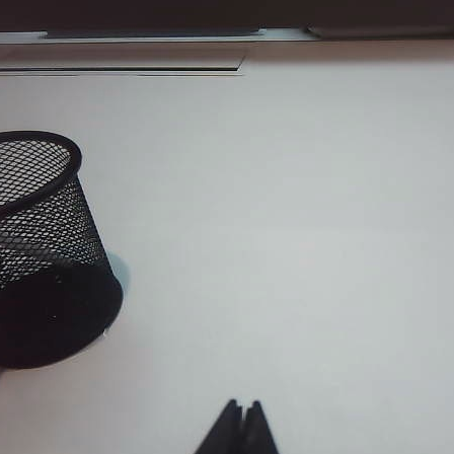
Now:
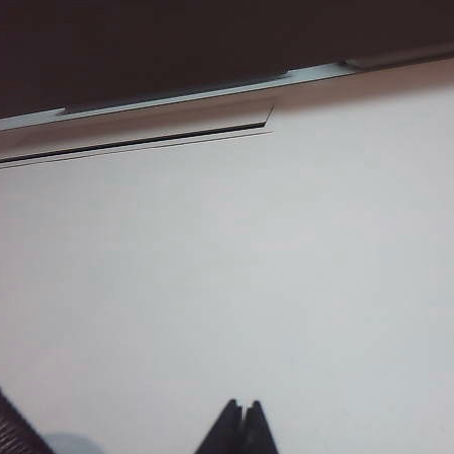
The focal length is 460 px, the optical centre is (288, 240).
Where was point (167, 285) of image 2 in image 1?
[158, 171]
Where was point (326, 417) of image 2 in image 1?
[274, 245]
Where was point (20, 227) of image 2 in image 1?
[21, 123]
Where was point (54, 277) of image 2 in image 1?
hidden
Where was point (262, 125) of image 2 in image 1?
[236, 69]
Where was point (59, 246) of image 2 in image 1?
hidden
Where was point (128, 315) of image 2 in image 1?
[128, 187]
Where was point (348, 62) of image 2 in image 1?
[311, 30]
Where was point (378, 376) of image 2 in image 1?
[309, 228]
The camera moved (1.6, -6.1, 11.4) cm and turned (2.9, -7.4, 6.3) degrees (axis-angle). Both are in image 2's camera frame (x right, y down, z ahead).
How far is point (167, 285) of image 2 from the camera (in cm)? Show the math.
Same point in image 1: (158, 171)
Lens distortion: small
Corrected for the turn = (158, 171) rotated by (-2.9, 7.4, -6.3) degrees = (215, 207)
Shift in y = 207 - 285 = -78 px
Pixels from centre = 207 - 240 = -33 px
Depth = (focal length · move down - pixels from centre · move ahead) / shift = (460 · (-6.1) - (-33) · 11.4) / (-78) = (-2806 - (-376.2)) / (-78) = -2429.8 / (-78) = 31.2 cm
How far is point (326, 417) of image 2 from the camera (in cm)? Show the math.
Same point in image 1: (274, 245)
Lens distortion: small
Corrected for the turn = (274, 245) rotated by (-2.9, 7.4, -6.3) degrees = (335, 267)
Shift in y = 267 - 417 = -150 px
Pixels from centre = 267 - 240 = 27 px
Depth = (focal length · move down - pixels from centre · move ahead) / shift = (460 · (-6.1) - 27 · 11.4) / (-150) = (-2806 - 307.8) / (-150) = -3113.8 / (-150) = 20.8 cm
